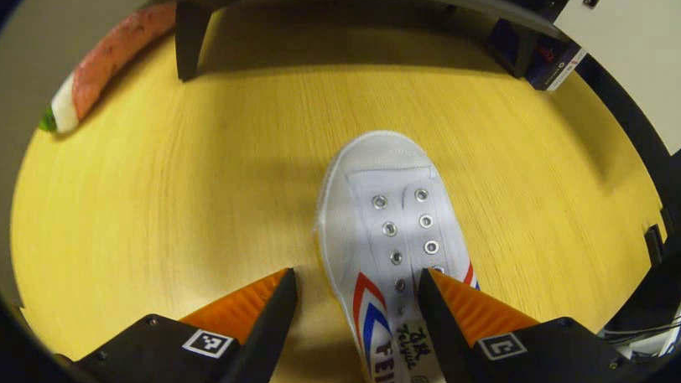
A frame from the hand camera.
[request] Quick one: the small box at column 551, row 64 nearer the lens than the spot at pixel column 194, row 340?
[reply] no
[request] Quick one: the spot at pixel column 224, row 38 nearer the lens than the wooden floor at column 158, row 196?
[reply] no
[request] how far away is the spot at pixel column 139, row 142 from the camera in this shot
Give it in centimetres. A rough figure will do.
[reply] It's 21 centimetres away.
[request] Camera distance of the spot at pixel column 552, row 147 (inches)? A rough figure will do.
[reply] It's 10 inches away.
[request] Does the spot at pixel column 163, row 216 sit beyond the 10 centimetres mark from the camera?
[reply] yes
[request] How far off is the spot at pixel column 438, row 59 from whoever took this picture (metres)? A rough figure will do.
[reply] It's roughly 0.31 metres from the lens.
